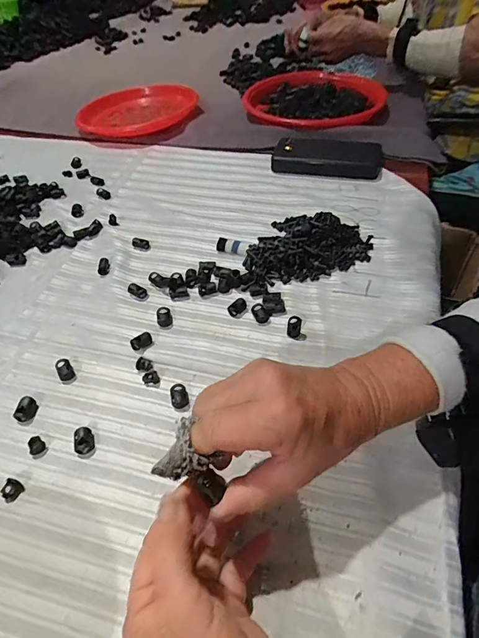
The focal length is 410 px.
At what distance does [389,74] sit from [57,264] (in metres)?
0.566

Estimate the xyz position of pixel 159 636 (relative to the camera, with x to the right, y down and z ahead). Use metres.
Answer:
(-0.037, 0.146, 0.188)

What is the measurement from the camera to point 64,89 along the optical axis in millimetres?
861

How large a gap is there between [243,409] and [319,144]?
484mm

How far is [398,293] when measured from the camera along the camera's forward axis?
41.6cm

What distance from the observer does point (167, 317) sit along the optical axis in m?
0.418

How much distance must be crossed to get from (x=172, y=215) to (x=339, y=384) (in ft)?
1.223

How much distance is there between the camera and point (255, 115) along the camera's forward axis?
2.172ft

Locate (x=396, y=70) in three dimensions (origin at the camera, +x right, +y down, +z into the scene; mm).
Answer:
(239, -378, 621)

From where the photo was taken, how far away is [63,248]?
50.5 cm

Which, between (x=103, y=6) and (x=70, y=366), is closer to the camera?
(x=70, y=366)

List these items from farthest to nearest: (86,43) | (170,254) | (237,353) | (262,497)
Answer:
(86,43), (170,254), (237,353), (262,497)

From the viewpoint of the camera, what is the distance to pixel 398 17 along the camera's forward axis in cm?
67.7

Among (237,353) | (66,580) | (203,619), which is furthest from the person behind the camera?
(237,353)

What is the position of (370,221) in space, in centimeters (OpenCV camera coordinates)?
(15.7, -11.8, 49.3)

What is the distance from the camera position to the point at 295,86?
694 millimetres

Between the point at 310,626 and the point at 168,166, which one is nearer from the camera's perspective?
the point at 310,626

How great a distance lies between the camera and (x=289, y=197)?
549mm

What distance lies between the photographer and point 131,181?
60.8 cm

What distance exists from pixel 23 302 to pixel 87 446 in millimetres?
200

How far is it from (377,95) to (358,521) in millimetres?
604

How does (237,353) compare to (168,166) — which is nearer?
(237,353)

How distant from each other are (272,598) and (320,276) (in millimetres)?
296
